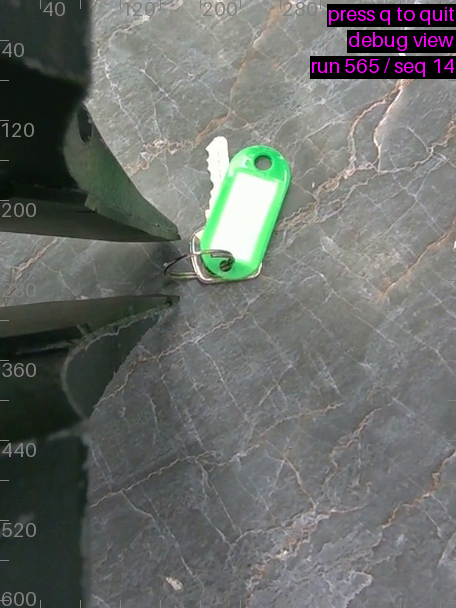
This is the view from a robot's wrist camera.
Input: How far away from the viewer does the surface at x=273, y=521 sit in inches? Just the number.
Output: 5.7
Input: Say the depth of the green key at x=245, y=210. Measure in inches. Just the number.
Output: 5.9
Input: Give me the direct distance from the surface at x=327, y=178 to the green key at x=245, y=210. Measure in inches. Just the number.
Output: 1.2
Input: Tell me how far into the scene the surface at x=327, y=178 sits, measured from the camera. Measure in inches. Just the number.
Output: 6.0
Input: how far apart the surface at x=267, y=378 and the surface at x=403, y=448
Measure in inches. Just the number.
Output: 1.8
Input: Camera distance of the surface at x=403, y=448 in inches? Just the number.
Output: 5.6
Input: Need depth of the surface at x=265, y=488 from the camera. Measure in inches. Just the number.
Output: 5.7
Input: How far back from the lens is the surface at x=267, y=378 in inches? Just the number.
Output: 5.8
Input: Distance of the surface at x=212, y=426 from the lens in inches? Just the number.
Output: 5.8
